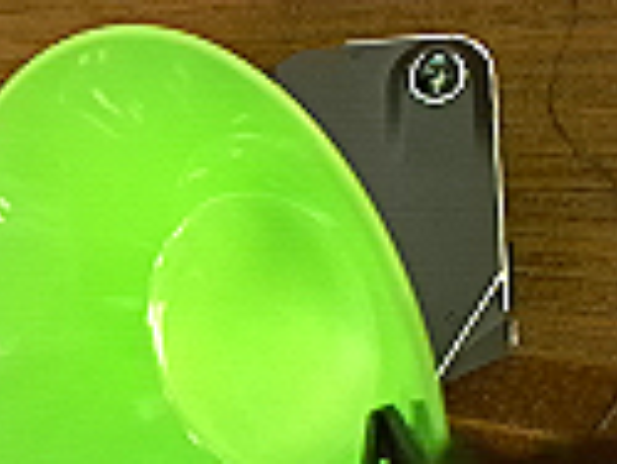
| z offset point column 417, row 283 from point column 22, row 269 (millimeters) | 242 |
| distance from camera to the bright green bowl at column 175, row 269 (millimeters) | 177 |
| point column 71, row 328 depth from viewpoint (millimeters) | 182 |
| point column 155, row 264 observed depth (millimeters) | 188 |
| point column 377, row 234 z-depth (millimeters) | 115 |
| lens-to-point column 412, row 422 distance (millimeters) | 114 |
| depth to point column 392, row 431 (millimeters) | 105 |
